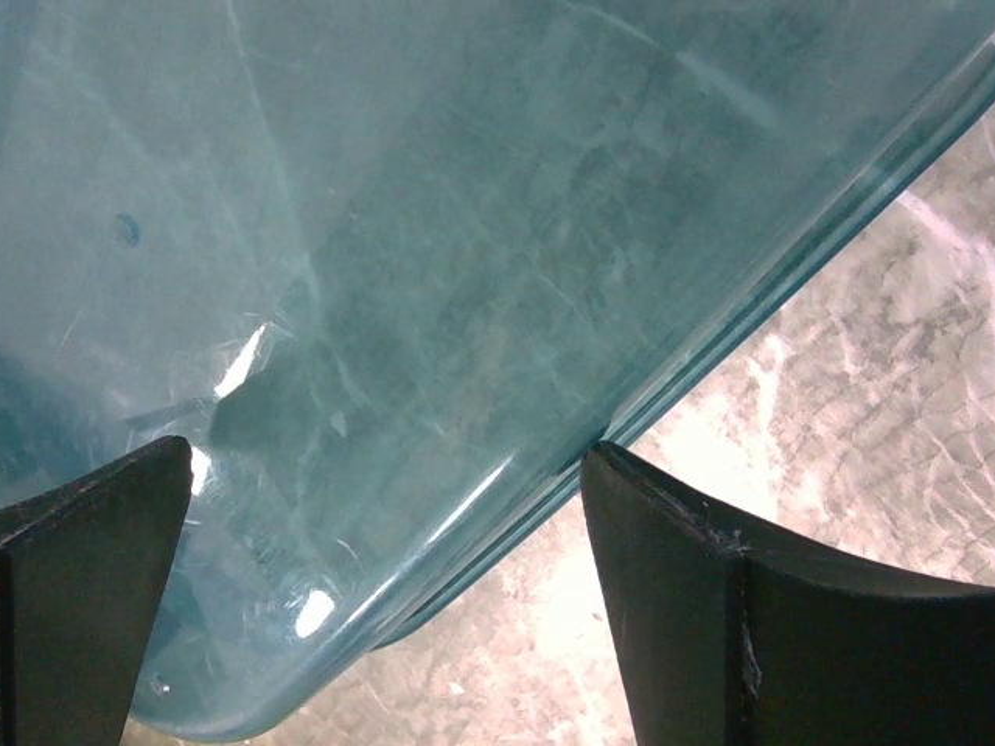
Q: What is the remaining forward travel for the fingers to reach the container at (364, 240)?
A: approximately 8.9 centimetres
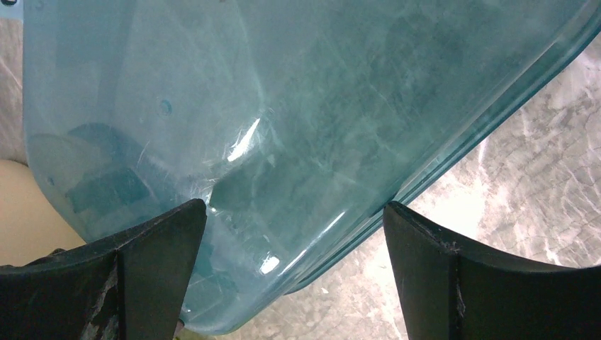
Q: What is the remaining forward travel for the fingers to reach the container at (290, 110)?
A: approximately 8.4 centimetres
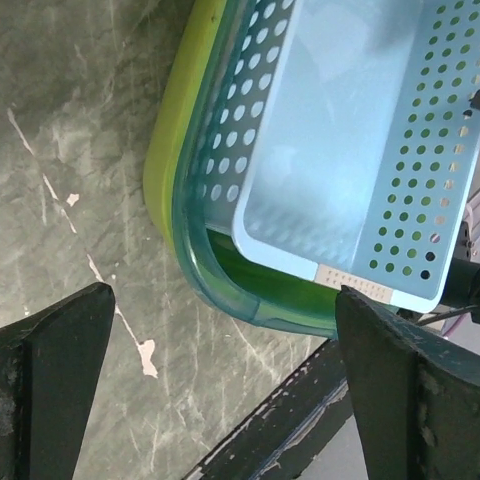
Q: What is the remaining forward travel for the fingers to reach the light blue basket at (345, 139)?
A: approximately 21.6 centimetres
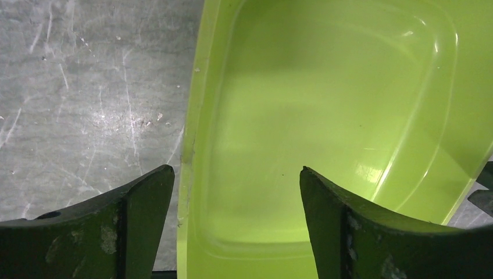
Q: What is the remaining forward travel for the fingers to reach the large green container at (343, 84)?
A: approximately 13.1 centimetres
